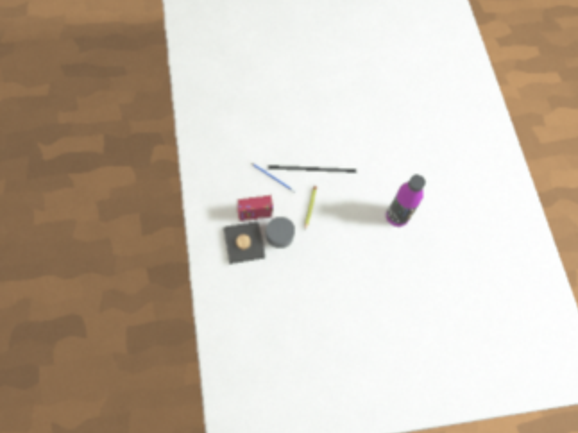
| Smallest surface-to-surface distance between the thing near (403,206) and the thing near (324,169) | 9.5 centimeters |
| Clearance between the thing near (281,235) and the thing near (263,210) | 1.2 centimeters |
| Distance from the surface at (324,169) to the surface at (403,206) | 19.3 centimeters |
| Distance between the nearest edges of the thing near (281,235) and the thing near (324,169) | 11.4 centimeters |
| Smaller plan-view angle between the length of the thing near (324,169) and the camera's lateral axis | 0° |
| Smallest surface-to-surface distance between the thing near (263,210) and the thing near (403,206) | 22.0 centimeters |
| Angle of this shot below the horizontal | 65° |
